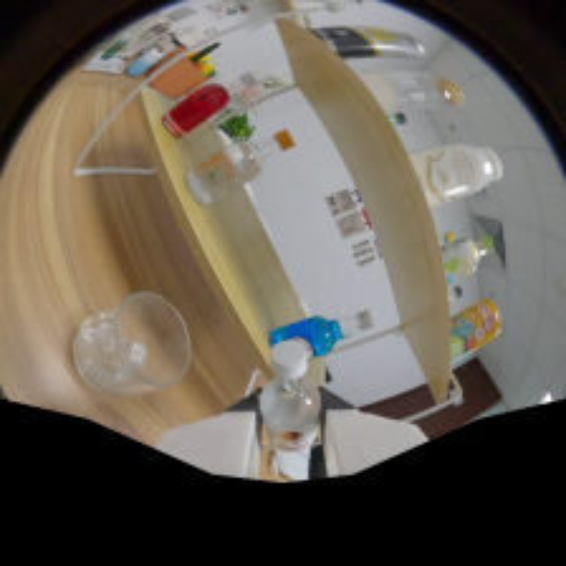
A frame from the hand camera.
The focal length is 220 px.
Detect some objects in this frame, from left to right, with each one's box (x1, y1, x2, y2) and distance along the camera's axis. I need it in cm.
clear drinking glass: [73, 291, 192, 394]; 16.4 cm
green plant: [220, 111, 255, 142]; 108.3 cm
blue bottle: [270, 313, 369, 356]; 19.6 cm

